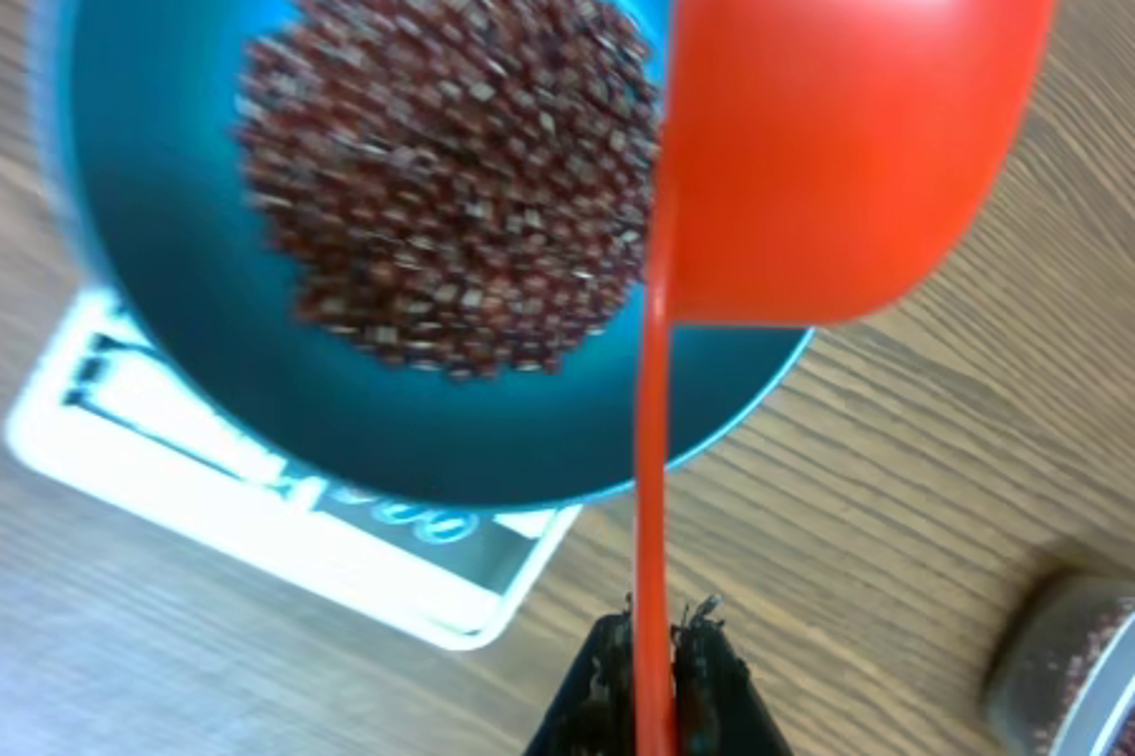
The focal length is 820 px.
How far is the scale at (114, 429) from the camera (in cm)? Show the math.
Real span ≈ 15.3 cm
Edges: (39, 365), (527, 590)
Span in pixels = √((527 − 39)² + (590 − 365)²) = 537 px
Depth = focal length × real span ÷ span in pixels = 820 × 15.3 ÷ 537 = 23.4 cm
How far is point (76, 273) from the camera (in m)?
0.24
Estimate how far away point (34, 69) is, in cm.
22.9
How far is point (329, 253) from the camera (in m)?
0.21
